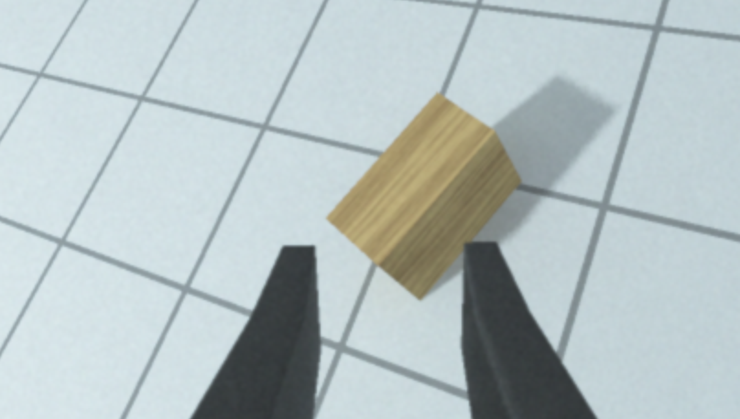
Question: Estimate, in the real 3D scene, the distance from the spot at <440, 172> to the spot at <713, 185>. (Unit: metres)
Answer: 0.073 metres

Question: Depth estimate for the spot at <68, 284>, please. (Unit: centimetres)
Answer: 26.8 centimetres

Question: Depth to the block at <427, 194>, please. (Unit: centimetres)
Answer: 19.1 centimetres

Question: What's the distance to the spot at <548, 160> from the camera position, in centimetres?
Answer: 21.7 centimetres

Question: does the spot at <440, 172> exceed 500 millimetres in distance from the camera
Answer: no

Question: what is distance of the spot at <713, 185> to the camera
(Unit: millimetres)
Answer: 197 millimetres

